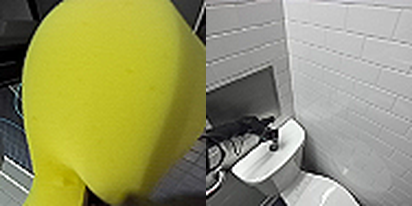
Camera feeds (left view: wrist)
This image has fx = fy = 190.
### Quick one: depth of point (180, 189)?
83.5 cm

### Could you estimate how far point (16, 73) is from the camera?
26.7 cm

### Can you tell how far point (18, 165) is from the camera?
117.8 cm

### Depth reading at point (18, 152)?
113.4 cm

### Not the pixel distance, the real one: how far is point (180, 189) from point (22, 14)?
86.7 cm

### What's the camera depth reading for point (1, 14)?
52.0 cm

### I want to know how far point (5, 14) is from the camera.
51.5 cm

